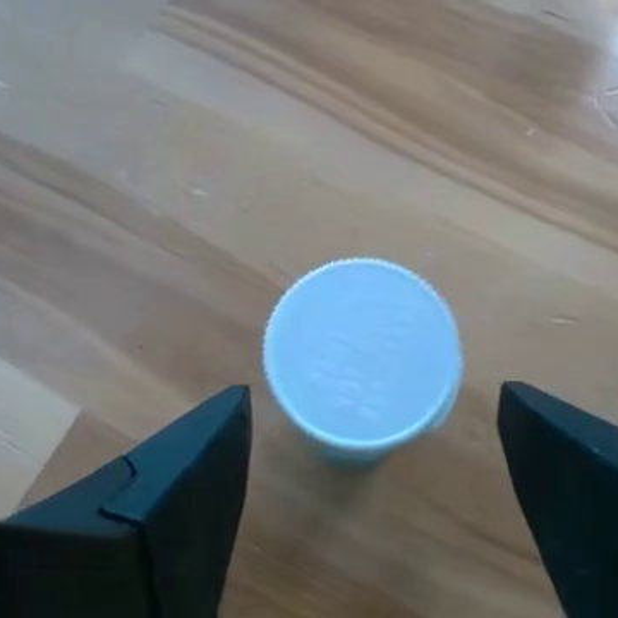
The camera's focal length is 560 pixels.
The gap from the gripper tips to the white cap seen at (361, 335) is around 3.9 centimeters.
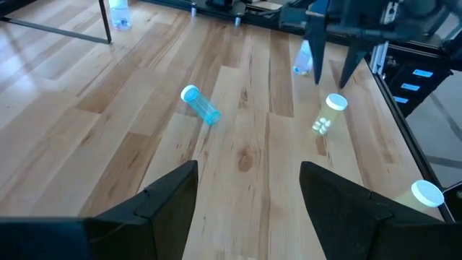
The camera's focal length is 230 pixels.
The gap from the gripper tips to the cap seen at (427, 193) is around 22.2 centimeters.
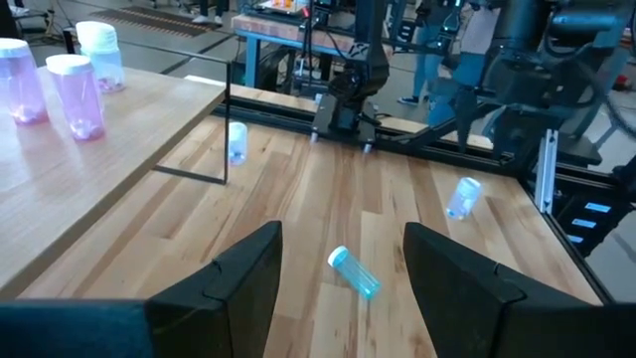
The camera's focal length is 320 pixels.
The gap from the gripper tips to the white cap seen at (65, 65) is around 24.5 centimeters.
